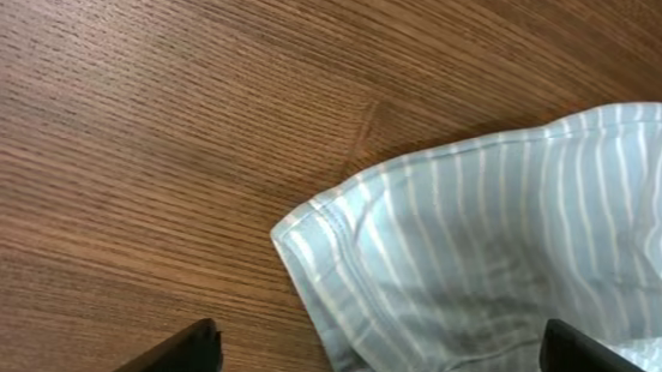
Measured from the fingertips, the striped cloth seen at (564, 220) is 5.1 inches away.
